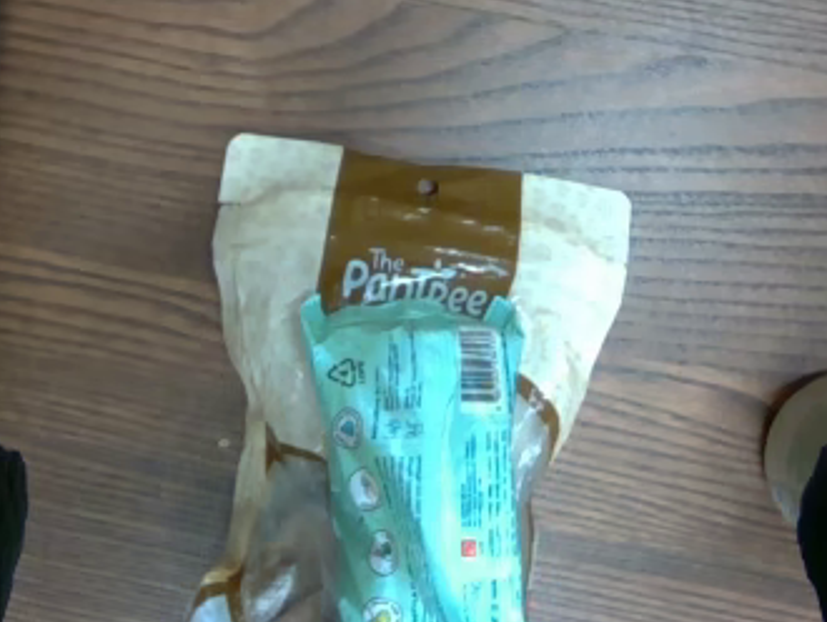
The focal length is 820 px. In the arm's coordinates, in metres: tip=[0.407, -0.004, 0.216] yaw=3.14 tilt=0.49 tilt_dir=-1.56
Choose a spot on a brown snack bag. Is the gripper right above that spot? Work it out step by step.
Brown snack bag: at (354, 226)
Going straight down, the gripper lands at: (403, 312)
Error right in the image ≈ -0.017 m
Error up in the image ≈ 0.028 m
Image right, in the arm's axes = (cos(yaw), sin(yaw)) = (cos(3.14), sin(3.14)) = (-1.000, 0.002)
Image up, in the arm's axes = (-sin(yaw), cos(yaw)) = (-0.002, -1.000)
Move = error right × image right + error up × image up = -0.017 × (-1.000, 0.002) + 0.028 × (-0.002, -1.000) = (0.017, -0.028) m
New position = tip + move = (0.407, -0.004) + (0.017, -0.028) = (0.424, -0.032) m
Distance to move = √(0.017² + (-0.028)²) = 0.033 m
Lined up (within 0.02 m)? 0.033 ≥ 0.02, so no
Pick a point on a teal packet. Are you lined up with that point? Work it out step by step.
Teal packet: at (414, 364)
Going straight down, the gripper lands at: (403, 312)
Error right in the image ≈ 0.004 m
Error up in the image ≈ -0.016 m
Image right, in the arm's axes = (cos(yaw), sin(yaw)) = (cos(3.14), sin(3.14)) = (-1.000, 0.002)
Image up, in the arm's axes = (-sin(yaw), cos(yaw)) = (-0.002, -1.000)
Move = error right × image right + error up × image up = 0.004 × (-1.000, 0.002) + (-0.016) × (-0.002, -1.000) = (-0.004, 0.016) m
New position = tip + move = (0.407, -0.004) + (-0.004, 0.016) = (0.403, 0.012) m
Distance to move = √((-0.004)² + 0.016²) = 0.016 m
Lined up (within 0.02 m)? 0.016 < 0.02, so yes
